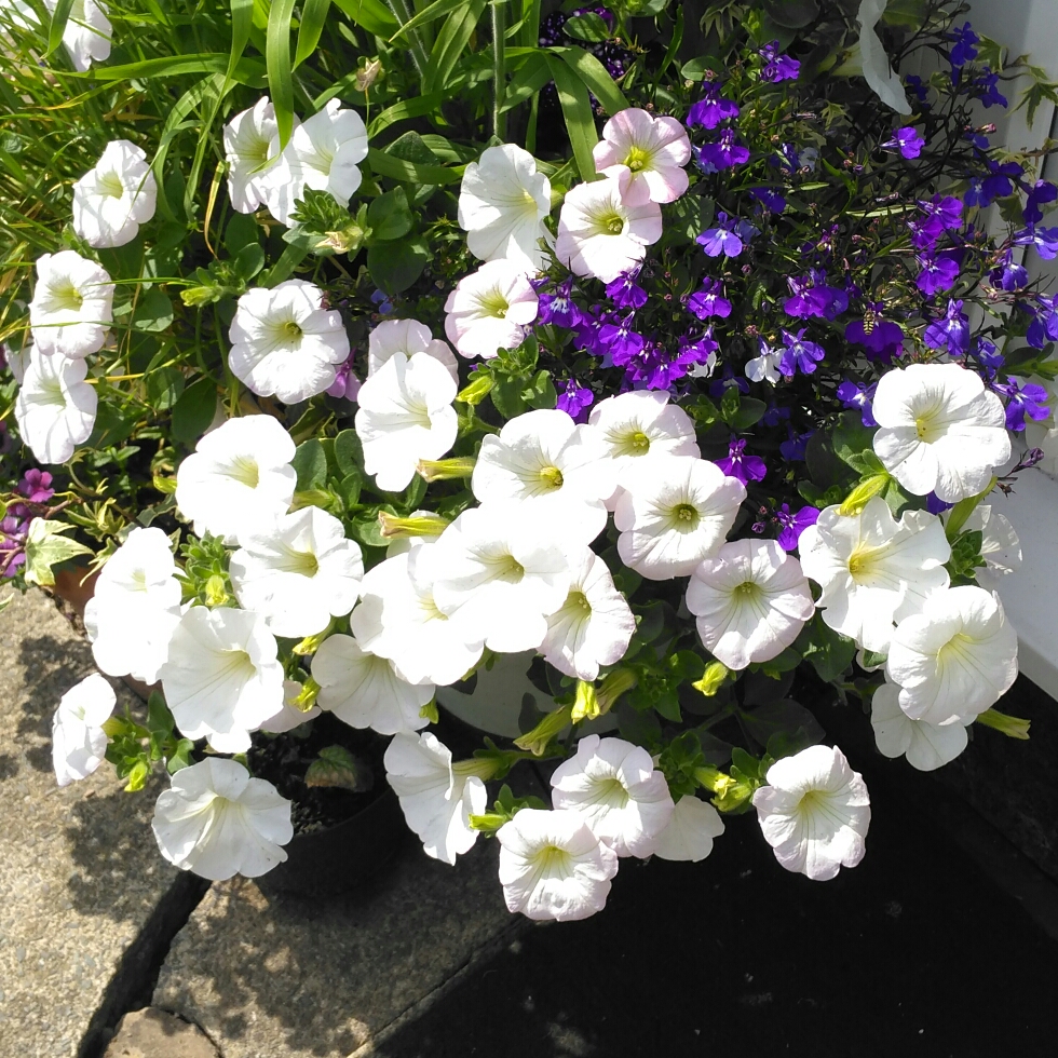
Prompt: I'd like the real length of the white petunia flower at (135,607), please. In inches, please. Answer in JSON.
Response: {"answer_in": 3}

Prompt: Who's farther from the camera here, the dark plastic pot at (342,852) or the green leaf at (575,116)? Answer in JSON.
Response: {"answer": "dark plastic pot"}

